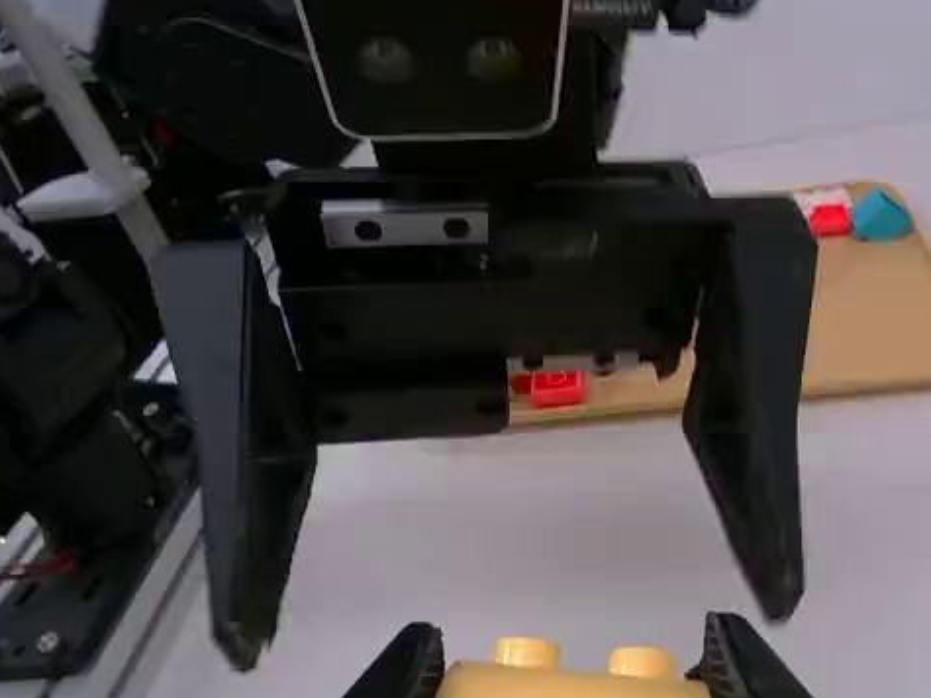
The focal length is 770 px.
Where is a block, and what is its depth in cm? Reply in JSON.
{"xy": [881, 218], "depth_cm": 59.1}
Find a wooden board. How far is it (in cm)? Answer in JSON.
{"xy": [890, 322], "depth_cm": 51.7}
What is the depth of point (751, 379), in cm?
14.9
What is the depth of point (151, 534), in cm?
43.4
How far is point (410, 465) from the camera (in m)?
0.503
